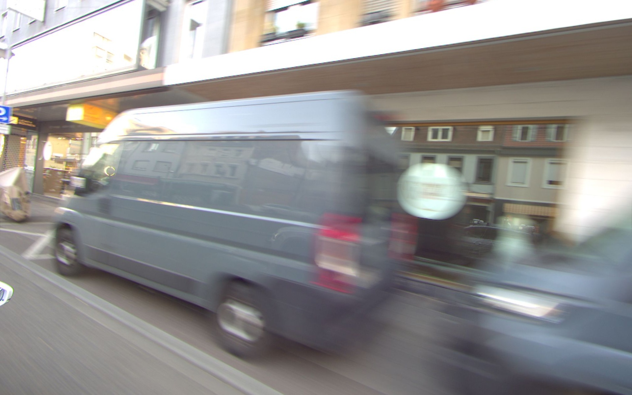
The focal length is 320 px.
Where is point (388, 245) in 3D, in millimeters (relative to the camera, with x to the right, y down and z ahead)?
(793, 415, 3614)

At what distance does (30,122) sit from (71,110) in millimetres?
6272

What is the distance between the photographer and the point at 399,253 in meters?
4.11

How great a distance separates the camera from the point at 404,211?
162 inches

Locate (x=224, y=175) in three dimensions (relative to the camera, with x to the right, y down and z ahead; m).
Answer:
(-0.90, -0.29, 3.14)

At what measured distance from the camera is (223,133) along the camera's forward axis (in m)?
3.24

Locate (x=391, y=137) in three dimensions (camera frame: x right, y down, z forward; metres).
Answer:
(0.83, -0.75, 3.64)

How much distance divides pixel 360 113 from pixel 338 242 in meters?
1.12

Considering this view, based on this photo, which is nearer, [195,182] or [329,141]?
[329,141]

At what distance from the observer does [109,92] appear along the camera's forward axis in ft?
28.1

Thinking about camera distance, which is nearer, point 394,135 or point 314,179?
point 314,179

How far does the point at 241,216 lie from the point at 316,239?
828 mm

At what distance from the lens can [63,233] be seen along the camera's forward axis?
187 inches

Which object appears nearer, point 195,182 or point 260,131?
point 260,131

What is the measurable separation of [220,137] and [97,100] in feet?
28.2

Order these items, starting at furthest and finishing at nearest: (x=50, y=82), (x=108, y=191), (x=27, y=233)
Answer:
(x=50, y=82) → (x=27, y=233) → (x=108, y=191)

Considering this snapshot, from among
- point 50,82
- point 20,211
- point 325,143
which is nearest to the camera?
point 325,143

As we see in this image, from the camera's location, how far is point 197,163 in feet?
11.0

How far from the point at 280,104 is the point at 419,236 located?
37.1 feet

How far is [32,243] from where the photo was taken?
6583mm

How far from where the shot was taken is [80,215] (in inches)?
178

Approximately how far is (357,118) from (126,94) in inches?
310

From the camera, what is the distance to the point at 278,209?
2.76 m
